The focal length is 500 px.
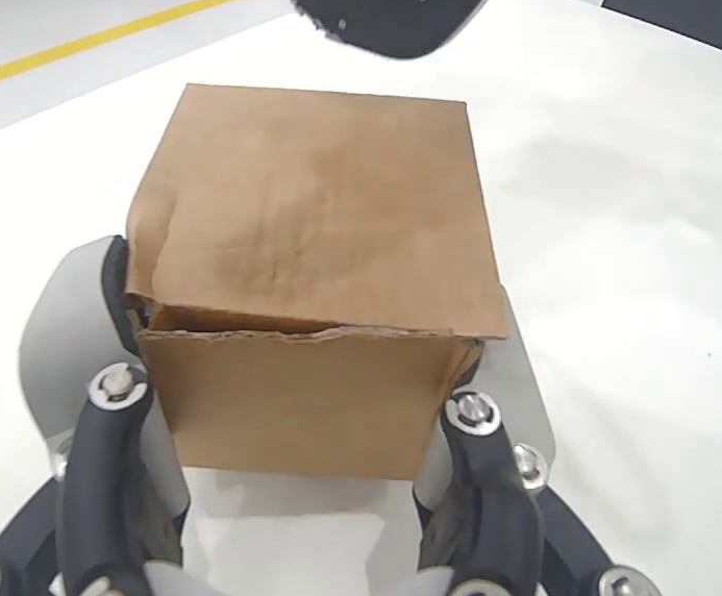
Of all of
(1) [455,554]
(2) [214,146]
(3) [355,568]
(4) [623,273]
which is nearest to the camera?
(1) [455,554]

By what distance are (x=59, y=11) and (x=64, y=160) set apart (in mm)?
2153

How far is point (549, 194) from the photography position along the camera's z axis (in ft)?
0.921

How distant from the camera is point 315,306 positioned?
0.318 feet

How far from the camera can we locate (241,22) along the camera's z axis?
1.863 metres

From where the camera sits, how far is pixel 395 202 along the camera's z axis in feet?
0.378

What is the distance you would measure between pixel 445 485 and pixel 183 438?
68 millimetres

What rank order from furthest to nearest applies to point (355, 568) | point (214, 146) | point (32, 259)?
1. point (32, 259)
2. point (355, 568)
3. point (214, 146)

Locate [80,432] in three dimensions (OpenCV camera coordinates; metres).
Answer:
(-0.045, 0.022, 0.076)

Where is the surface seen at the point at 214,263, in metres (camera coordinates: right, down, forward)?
(-0.030, -0.007, 0.101)

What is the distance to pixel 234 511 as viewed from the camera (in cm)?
15.8

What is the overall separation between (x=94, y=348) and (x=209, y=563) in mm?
93

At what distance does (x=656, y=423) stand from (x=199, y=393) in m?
0.173

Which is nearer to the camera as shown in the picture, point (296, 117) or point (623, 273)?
point (296, 117)

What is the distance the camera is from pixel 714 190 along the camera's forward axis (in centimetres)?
29.6

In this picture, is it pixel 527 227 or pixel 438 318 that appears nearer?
pixel 438 318

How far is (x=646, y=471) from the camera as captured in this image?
184 mm

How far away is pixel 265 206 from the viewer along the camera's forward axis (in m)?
0.110

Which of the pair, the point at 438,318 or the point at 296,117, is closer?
the point at 438,318

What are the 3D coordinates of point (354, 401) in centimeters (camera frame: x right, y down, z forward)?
(-0.1, 2.3, 11.2)

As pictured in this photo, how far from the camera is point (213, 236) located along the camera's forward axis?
4.11 inches

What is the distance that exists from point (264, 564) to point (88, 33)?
2.136 meters

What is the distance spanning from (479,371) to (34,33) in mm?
2242
